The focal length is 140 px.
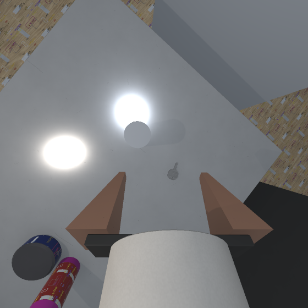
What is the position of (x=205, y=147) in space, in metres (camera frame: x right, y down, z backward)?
(0.134, -0.018, -0.362)

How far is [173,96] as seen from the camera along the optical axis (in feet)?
1.126

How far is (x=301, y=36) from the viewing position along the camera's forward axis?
1.273ft

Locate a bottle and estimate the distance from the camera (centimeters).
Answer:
(57, 285), 27.3 centimeters

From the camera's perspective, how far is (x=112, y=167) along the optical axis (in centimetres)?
33.7

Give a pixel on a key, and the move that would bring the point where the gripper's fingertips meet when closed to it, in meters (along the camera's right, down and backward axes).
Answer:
(173, 173), offset (0.040, 0.028, -0.219)

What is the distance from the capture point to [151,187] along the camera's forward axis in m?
0.352

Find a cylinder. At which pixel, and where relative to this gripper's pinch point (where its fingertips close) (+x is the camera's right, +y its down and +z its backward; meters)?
[137, 134], offset (-0.039, -0.056, -0.123)

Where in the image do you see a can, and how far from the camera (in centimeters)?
(36,257), 29.7 centimeters

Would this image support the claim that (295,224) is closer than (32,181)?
No

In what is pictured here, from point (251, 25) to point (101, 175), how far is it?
2.086 feet

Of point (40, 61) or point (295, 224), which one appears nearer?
point (40, 61)

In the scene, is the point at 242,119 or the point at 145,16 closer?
the point at 242,119

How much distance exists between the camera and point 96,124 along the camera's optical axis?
12.86 inches

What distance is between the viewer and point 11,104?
30.3 cm

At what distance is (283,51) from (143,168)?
0.572 m

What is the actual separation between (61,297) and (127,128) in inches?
13.35

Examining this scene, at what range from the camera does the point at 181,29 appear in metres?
0.614

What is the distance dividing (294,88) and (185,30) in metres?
0.488

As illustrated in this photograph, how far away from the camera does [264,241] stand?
21.80 inches

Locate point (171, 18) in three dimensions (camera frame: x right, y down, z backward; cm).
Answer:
(7.6, -57.8, -59.9)
